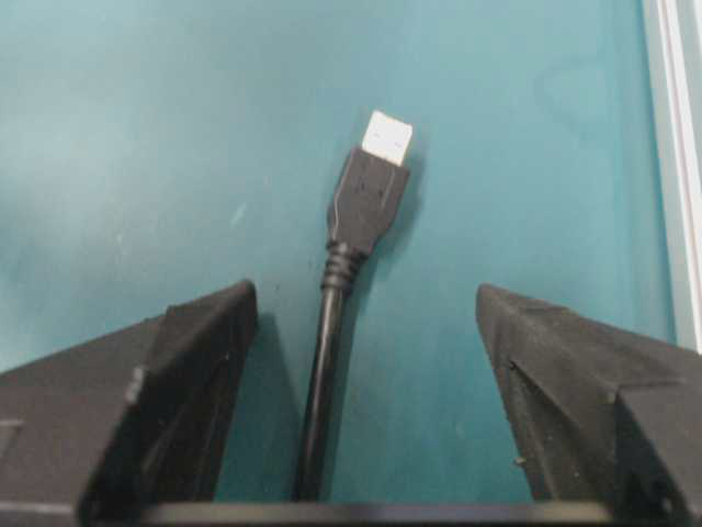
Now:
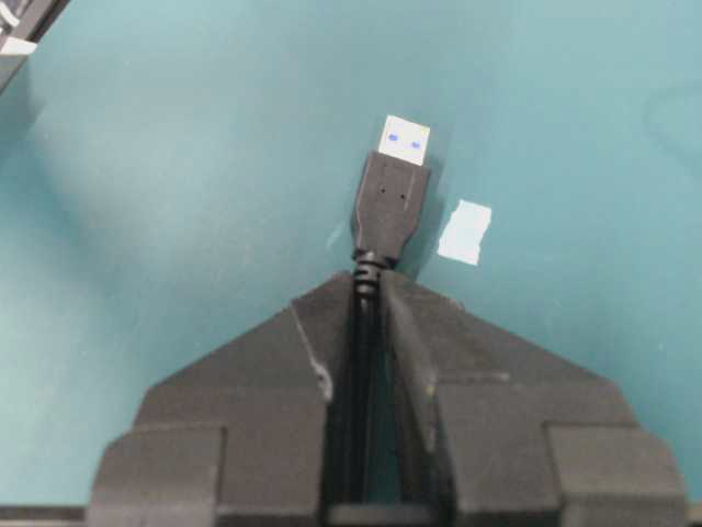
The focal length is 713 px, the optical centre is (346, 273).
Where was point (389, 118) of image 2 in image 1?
moved
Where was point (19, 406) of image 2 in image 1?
out of view
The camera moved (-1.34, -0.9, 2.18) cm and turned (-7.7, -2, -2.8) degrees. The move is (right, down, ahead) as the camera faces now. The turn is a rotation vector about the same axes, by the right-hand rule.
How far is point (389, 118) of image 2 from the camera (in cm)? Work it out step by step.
Match in image 1: it moved, so can't triangulate
Estimated depth ≈ 16.2 cm
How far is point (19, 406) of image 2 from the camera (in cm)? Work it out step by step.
Match in image 1: out of view, so can't triangulate
Estimated depth ≈ 13.0 cm
